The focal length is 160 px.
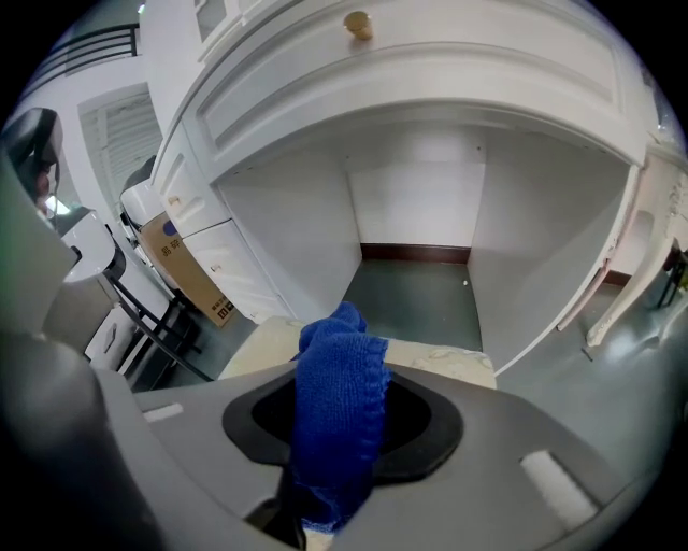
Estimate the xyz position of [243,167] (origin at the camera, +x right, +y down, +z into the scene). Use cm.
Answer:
(-15.8, -17.7, 20.0)

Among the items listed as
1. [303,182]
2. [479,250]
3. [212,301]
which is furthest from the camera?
[212,301]

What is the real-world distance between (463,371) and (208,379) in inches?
32.54

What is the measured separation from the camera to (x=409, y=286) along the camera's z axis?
2.447 feet

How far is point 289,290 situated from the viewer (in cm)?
44.5

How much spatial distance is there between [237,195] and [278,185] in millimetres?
122

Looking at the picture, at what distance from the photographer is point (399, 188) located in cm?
64.9

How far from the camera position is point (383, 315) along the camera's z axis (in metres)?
0.67

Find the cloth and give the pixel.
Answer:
(342, 452)

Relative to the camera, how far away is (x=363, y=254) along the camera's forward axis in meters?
0.97

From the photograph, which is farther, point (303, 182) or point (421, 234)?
point (421, 234)

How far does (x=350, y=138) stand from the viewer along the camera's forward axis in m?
0.56

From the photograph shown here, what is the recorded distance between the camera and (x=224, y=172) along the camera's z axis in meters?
0.19

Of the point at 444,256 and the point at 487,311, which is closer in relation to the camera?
the point at 487,311

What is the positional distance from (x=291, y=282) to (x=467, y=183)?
77.0 cm

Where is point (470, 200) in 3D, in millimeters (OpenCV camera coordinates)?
(538, -341, 555)

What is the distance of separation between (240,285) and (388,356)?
1.638ft

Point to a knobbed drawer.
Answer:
(358, 25)

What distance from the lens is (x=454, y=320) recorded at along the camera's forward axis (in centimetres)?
55.8
